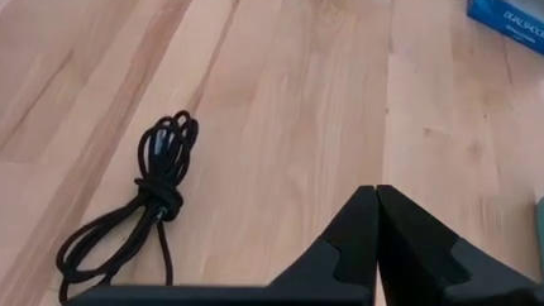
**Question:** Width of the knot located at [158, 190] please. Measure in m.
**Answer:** ~0.023 metres

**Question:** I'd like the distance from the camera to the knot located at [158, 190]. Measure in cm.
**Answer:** ~29.2 centimetres

